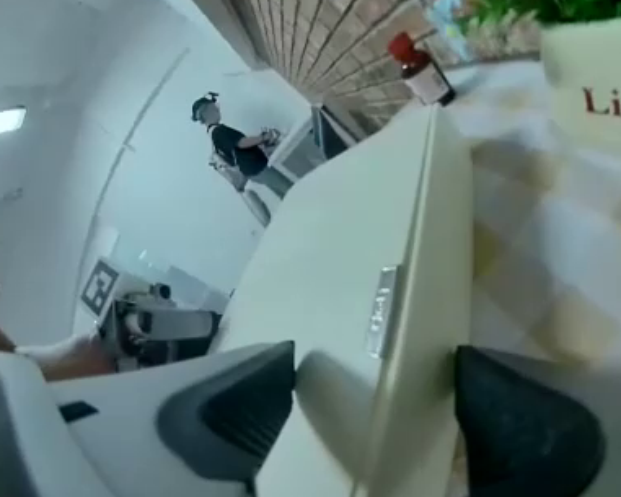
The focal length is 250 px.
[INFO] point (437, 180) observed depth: 10.2 cm
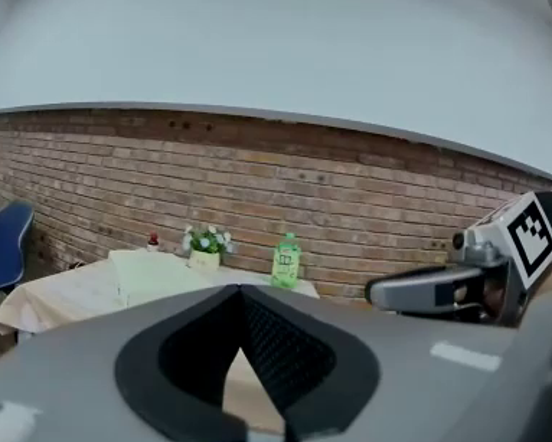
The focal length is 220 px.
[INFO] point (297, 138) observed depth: 93.7 cm
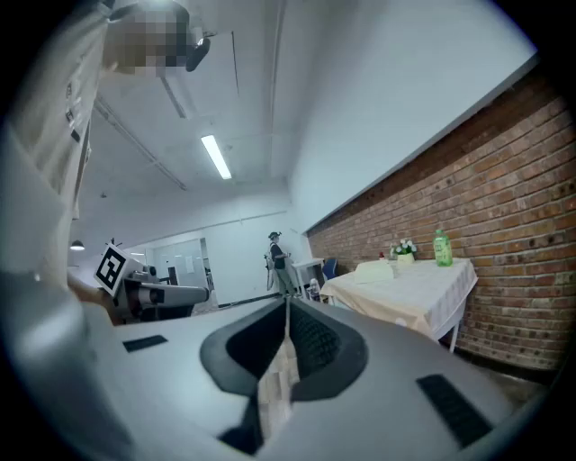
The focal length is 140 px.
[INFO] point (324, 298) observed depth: 111.8 cm
